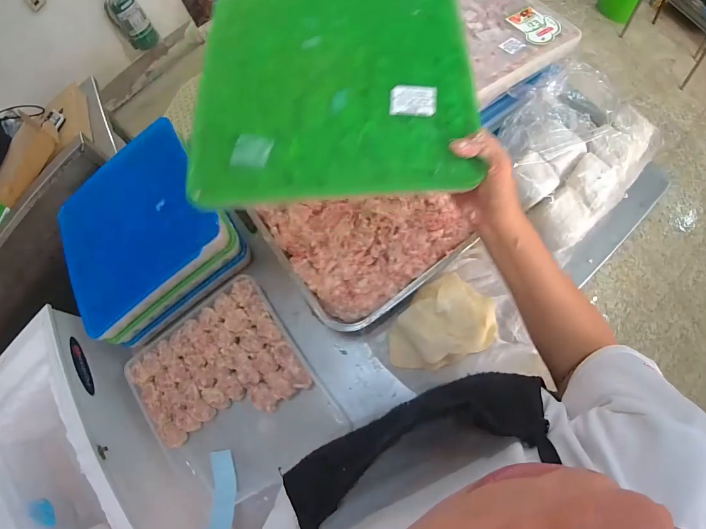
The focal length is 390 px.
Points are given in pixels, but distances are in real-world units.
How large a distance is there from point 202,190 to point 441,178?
9.31 inches

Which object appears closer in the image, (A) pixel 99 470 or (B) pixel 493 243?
(B) pixel 493 243

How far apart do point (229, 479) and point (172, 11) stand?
98.75 inches

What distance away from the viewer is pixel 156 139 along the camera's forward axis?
58.1cm

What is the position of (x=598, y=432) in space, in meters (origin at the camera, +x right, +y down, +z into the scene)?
(0.152, 0.108, 0.193)

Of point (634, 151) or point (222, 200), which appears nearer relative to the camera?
point (222, 200)

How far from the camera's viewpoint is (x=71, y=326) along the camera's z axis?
0.64 m

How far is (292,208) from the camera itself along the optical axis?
585 millimetres

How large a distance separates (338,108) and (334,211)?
216 millimetres

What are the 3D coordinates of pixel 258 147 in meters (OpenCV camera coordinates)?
(-0.094, -0.114, 0.366)

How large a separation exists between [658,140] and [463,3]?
45.0cm

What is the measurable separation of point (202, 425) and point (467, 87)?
2.010ft

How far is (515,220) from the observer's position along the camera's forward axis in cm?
35.2

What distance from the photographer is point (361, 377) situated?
0.56m

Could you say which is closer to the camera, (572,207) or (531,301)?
(531,301)

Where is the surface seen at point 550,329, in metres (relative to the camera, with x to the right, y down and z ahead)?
(0.202, 0.069, 0.361)

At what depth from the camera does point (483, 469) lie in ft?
0.77

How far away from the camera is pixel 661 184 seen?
1.34 meters

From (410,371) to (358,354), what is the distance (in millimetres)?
83

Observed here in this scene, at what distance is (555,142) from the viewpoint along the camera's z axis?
0.55 m

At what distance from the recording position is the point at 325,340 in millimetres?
589
